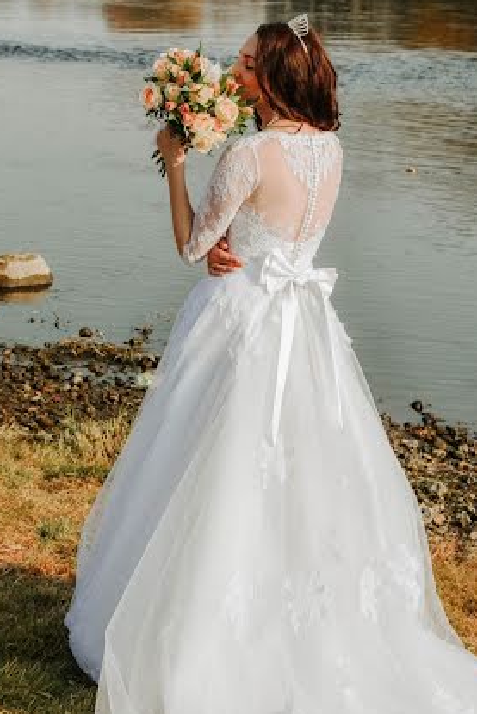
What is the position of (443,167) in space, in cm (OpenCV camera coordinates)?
(297, -275, 2009)

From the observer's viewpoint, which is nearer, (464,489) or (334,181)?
(334,181)

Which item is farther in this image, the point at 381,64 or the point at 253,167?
the point at 381,64

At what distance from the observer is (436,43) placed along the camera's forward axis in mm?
32182

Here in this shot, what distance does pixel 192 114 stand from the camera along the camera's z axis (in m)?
4.86

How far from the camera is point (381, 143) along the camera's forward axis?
21.7 m

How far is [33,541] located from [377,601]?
2863 millimetres

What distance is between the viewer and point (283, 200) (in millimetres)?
4816

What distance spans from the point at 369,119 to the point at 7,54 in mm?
9132

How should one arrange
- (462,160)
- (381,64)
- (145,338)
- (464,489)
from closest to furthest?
(464,489)
(145,338)
(462,160)
(381,64)

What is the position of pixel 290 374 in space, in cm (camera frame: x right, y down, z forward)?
(18, 6, 489)

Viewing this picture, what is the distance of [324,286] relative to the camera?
5036mm

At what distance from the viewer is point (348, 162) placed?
20288mm

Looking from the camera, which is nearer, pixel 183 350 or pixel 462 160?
pixel 183 350

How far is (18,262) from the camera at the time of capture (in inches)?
565

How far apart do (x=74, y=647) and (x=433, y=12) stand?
35148 millimetres

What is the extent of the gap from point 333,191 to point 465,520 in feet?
15.9

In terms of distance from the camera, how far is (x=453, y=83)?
2695 cm

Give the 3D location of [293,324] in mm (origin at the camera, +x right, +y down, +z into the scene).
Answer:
(194, -115, 4902)

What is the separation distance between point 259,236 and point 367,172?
15.0 meters

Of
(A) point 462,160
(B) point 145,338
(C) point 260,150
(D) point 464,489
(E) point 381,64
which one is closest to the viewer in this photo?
(C) point 260,150

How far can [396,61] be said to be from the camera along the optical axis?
2921 cm

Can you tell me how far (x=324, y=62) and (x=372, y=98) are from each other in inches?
825
